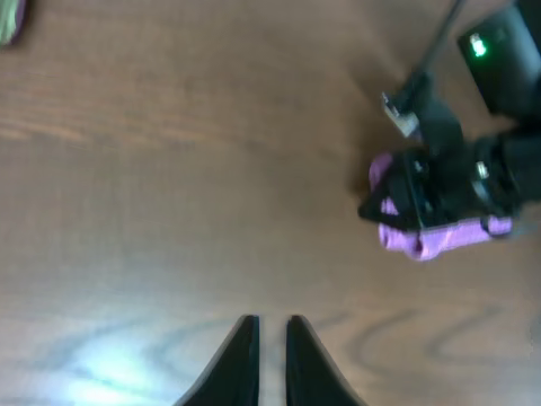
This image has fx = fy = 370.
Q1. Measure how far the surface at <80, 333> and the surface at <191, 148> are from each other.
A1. 0.218 metres

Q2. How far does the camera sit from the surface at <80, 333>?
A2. 0.356 metres

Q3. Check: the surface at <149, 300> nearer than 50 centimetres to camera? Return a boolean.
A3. true

